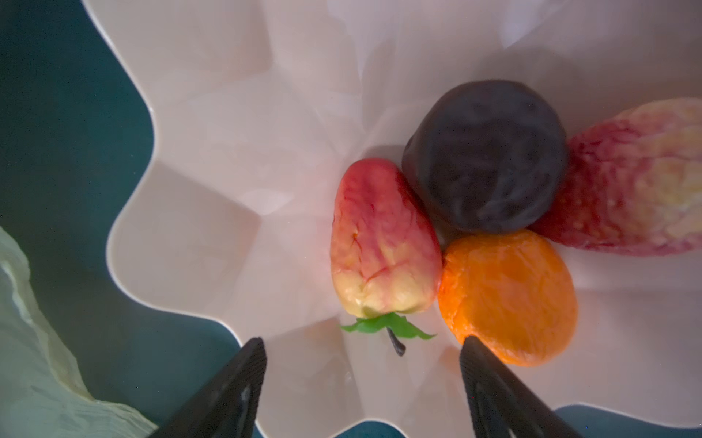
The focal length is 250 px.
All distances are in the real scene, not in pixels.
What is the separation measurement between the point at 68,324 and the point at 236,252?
0.690 feet

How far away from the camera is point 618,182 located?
0.08 m

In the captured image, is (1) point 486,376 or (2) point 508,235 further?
(2) point 508,235

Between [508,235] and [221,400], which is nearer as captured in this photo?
[221,400]

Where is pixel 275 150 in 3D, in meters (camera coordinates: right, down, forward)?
(-0.038, -0.030, 0.120)

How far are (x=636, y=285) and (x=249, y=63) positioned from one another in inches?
7.60

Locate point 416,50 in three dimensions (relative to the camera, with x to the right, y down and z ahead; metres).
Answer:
(0.029, -0.070, 0.111)

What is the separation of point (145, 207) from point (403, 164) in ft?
0.36

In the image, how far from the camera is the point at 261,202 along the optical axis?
12.1 centimetres

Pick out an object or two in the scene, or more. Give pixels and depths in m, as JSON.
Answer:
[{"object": "pink dish", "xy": [213, 196], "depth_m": 0.110}, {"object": "orange", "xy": [508, 295], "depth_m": 0.102}]

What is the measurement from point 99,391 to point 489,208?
34.3 centimetres

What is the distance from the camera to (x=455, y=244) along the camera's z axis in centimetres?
11.9

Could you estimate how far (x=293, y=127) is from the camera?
0.12m

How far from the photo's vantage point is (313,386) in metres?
0.12

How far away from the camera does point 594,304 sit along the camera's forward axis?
0.393 ft

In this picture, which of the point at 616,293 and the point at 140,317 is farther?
the point at 140,317

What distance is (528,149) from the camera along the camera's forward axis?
86 millimetres

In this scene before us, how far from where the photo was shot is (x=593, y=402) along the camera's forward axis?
0.387 feet
